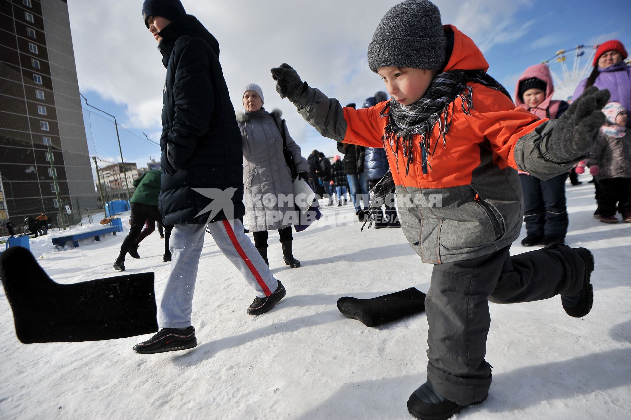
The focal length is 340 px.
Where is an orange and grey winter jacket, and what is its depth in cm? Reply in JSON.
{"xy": [455, 163], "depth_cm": 87.9}
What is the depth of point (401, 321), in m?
1.289
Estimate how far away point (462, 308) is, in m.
0.863
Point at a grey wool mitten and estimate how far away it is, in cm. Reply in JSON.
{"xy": [576, 127], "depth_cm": 63.9}
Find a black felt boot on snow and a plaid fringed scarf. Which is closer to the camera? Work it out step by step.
Black felt boot on snow: pixel (383, 307), depth ~ 131.1 cm
Plaid fringed scarf: pixel (425, 123), depth ~ 92.1 cm
Comparison: 92.1 < 131.1
Closer: plaid fringed scarf
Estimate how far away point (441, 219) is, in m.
0.941
